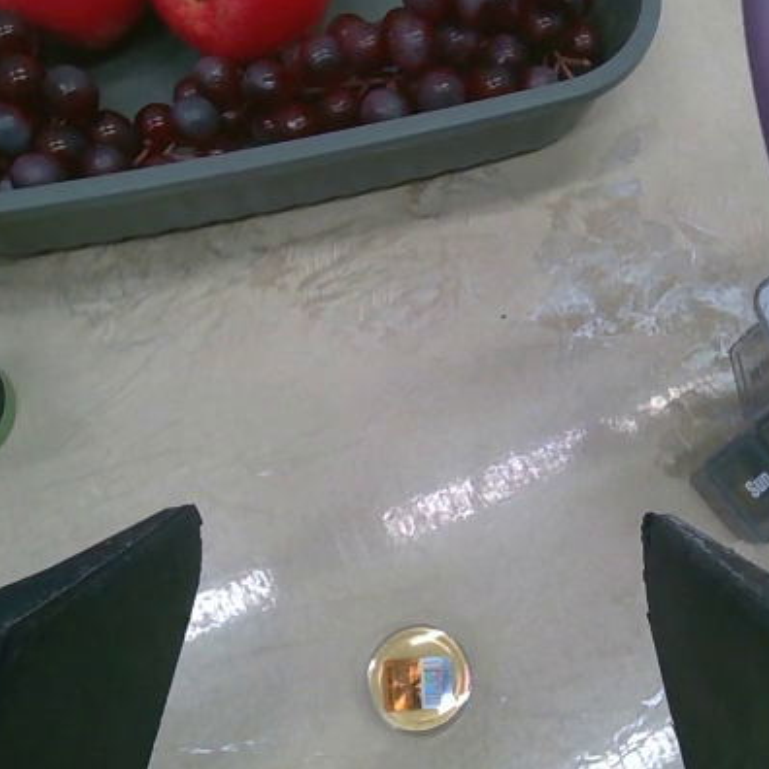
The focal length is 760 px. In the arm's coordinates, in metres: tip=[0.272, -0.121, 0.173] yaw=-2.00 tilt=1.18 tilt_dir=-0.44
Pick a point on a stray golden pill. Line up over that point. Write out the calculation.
Stray golden pill: pixel (418, 678)
Going straight down, the gripper lands at: (424, 598)
Offset right in the picture ≈ -0.002 m
Offset up in the picture ≈ -0.029 m
Picture right, in the arm's axes = (cos(yaw), sin(yaw)) = (cos(-2.00), sin(-2.00)) = (-0.416, -0.909)
Picture up, in the arm's axes = (-sin(yaw), cos(yaw)) = (0.909, -0.416)
Move = offset right · picture right + offset up · picture up = -0.002 · (-0.416, -0.909) + (-0.029) · (0.909, -0.416) = (-0.026, 0.014) m
Goal = tip + move = (0.272, -0.121) + (-0.026, 0.014) = (0.246, -0.107) m
Length of the move = √((-0.026)² + 0.014²) = 0.030 m
Lined up already (within 0.02 m)? 0.030 ≥ 0.02, so no
